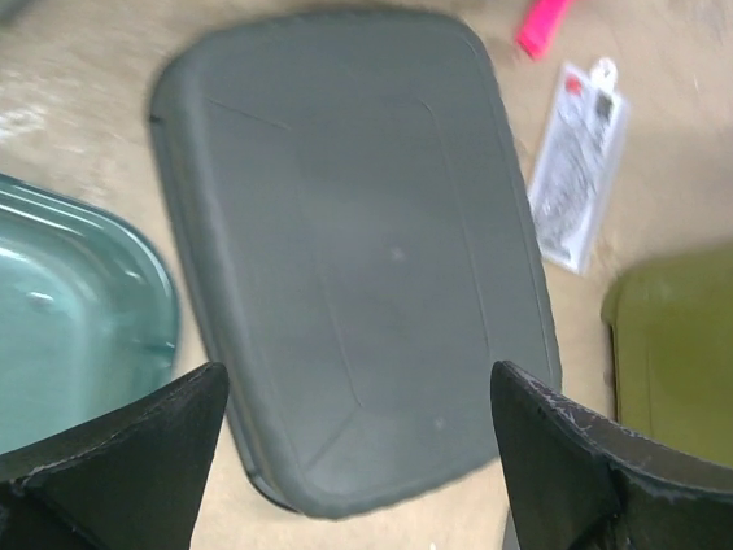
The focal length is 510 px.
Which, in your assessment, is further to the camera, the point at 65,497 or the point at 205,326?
the point at 205,326

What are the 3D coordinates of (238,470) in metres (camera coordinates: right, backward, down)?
(-0.090, -0.352, 0.137)

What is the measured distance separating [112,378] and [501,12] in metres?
0.42

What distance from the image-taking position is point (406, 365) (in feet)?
1.08

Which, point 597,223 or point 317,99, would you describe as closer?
point 317,99

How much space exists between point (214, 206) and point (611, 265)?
0.36 meters

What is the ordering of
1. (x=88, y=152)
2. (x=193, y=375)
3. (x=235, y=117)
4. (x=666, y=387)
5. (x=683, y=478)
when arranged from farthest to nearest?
(x=666, y=387) → (x=88, y=152) → (x=235, y=117) → (x=193, y=375) → (x=683, y=478)

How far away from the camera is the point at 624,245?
0.47 metres

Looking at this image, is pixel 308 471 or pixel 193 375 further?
pixel 308 471

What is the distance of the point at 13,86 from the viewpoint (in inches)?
12.54

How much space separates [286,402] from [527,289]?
186 millimetres

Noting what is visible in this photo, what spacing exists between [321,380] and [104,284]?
154 mm

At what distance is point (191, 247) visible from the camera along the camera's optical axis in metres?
0.30

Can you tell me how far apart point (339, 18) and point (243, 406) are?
24.8cm

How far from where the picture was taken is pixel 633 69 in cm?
47.9

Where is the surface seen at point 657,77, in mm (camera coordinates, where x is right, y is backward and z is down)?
(288, -489, -196)

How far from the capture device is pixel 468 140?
0.35 m

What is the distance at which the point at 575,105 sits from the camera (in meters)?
0.45

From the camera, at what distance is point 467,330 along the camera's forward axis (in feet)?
1.12

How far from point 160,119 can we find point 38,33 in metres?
0.11

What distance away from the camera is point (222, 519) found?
0.35m

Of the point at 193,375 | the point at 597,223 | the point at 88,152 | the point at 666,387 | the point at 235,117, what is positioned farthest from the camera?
the point at 597,223

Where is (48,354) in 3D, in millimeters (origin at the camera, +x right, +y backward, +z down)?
(-198, -318, 50)
